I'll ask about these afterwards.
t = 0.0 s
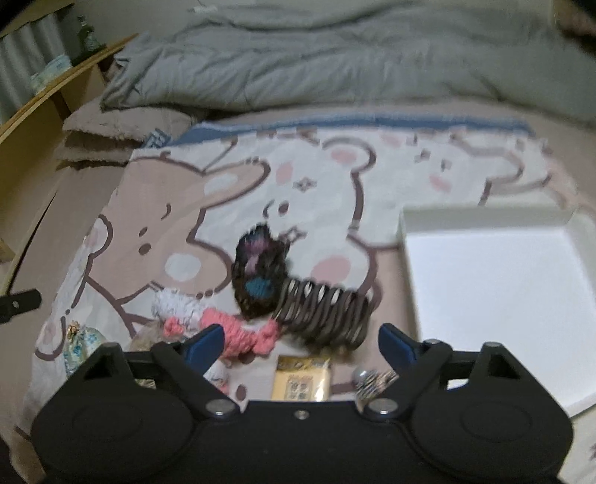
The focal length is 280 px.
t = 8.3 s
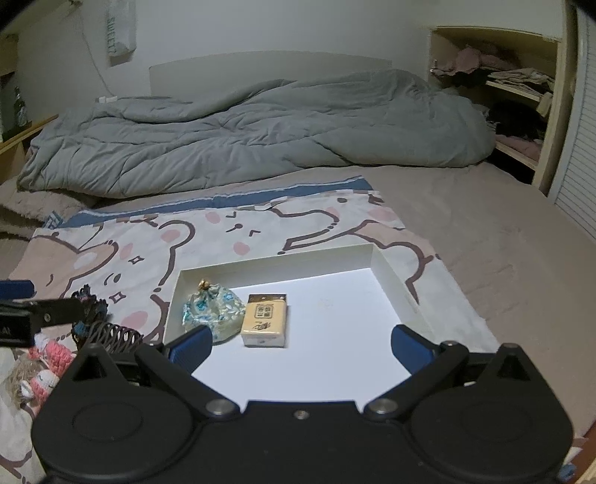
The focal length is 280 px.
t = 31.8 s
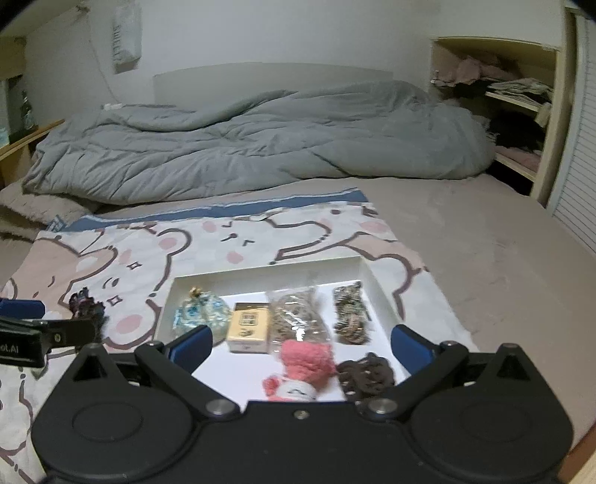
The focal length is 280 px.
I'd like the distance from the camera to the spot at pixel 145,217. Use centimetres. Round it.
67
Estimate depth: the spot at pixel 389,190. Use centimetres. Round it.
81
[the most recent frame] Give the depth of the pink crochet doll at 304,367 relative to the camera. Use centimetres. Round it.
29
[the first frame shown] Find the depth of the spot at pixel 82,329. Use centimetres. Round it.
30
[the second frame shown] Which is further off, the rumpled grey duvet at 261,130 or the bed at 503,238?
rumpled grey duvet
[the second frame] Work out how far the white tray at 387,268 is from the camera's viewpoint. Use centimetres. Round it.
41
